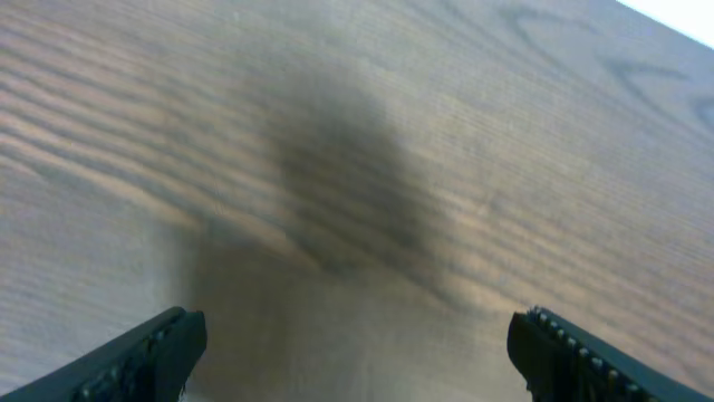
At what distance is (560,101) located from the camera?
28.5cm

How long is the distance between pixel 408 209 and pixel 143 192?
140 mm

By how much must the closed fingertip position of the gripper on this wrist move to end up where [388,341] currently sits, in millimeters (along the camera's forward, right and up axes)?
(88, 16, -37)

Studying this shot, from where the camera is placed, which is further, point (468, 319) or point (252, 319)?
point (468, 319)

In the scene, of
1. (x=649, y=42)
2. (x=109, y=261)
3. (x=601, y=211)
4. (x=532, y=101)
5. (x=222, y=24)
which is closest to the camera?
(x=109, y=261)

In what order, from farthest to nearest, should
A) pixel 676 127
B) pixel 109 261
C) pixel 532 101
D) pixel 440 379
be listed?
pixel 676 127 > pixel 532 101 > pixel 440 379 > pixel 109 261

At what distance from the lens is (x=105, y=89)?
188 millimetres

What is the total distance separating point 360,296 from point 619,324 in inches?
6.72

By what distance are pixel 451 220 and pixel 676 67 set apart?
0.32 meters

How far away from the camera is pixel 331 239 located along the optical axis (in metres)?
0.19

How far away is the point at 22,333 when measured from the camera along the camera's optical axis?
0.474 feet

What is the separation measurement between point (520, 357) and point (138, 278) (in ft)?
0.52

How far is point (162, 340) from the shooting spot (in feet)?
0.27

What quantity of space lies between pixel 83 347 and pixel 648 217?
0.35 m

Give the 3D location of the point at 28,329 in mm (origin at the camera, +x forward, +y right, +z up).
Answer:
(145, -134, -52)

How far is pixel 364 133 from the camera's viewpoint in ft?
0.73

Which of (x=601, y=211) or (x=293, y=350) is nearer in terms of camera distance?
(x=293, y=350)

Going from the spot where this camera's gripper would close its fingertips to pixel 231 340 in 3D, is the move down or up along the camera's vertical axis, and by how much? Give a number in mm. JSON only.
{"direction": "down", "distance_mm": 29}

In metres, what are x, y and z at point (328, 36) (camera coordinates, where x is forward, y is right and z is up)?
(0.243, -0.021, 0.111)

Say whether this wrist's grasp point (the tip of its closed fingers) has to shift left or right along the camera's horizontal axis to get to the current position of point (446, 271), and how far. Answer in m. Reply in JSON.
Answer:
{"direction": "right", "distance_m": 0.051}

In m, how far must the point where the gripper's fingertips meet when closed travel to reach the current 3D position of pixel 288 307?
0.09

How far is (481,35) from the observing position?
287mm

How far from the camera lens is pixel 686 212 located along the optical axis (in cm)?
28.1

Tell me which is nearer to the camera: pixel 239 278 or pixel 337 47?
pixel 239 278

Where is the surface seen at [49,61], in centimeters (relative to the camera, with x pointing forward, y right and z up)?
(18.5, -15.9, 7.2)

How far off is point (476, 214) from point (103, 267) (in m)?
0.20

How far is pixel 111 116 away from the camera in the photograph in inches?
7.24
